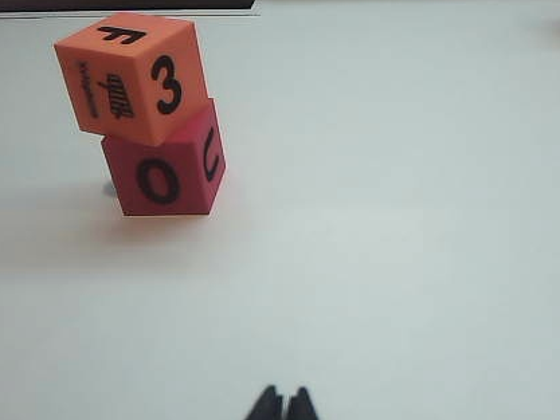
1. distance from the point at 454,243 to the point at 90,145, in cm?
They're about 26.0 centimeters apart.
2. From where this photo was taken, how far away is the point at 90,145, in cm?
Roughly 43.7 centimeters.
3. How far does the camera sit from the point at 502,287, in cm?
Roughly 29.0 centimeters from the viewpoint.
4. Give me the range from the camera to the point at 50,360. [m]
About 0.287 meters from the camera.
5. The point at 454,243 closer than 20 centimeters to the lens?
No.
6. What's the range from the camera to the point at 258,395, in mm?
259 millimeters from the camera.
